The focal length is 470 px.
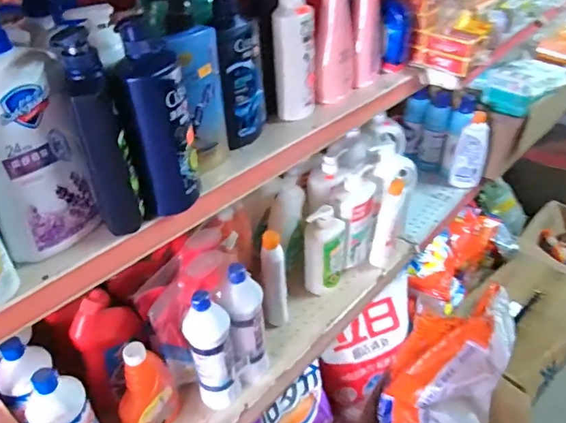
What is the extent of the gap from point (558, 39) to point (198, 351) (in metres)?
1.305

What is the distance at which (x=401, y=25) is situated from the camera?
888 millimetres

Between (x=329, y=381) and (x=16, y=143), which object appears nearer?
(x=16, y=143)

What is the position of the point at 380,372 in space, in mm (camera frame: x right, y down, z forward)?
(249, 414, 1213)

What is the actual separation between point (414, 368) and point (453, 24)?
28.46 inches

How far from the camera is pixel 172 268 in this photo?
0.796 m

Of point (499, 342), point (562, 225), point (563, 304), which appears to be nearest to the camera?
point (499, 342)

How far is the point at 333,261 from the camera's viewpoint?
102.1 centimetres

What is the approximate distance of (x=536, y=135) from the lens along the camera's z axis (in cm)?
142.8

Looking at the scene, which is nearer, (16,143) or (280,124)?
(16,143)

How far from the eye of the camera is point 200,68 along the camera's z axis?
57.7cm

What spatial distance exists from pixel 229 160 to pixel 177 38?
0.622 ft

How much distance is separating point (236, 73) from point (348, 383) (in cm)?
87.6

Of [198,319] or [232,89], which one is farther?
[198,319]

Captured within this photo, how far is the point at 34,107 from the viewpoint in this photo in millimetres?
445

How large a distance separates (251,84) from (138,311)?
418 millimetres

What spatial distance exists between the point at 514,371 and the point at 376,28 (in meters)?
0.977

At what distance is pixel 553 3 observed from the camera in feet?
3.973

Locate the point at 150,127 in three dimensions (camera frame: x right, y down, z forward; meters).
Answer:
(-0.145, -0.092, 0.510)

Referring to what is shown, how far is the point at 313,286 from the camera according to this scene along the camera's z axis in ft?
3.444

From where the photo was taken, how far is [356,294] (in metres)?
1.046

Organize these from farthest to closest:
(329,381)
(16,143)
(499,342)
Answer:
(329,381) > (499,342) > (16,143)

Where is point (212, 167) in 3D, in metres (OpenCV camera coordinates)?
(-0.099, -0.063, 0.656)
